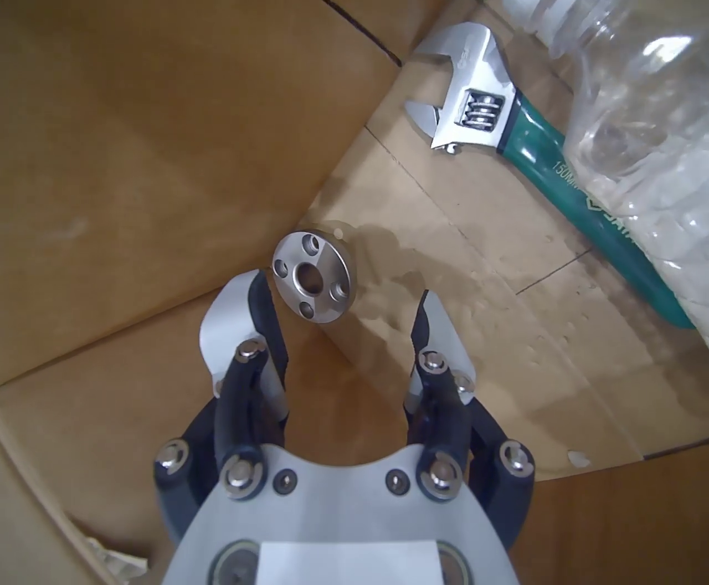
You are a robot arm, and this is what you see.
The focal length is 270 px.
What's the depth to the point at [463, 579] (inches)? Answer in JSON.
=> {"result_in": 2.0}
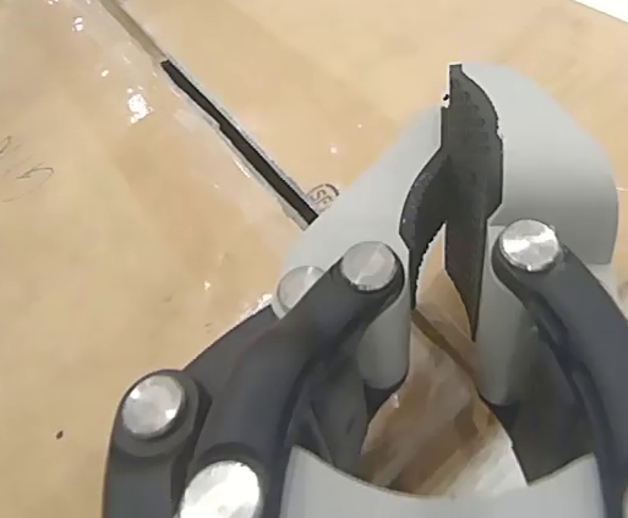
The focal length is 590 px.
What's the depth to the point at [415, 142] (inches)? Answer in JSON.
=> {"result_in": 4.7}
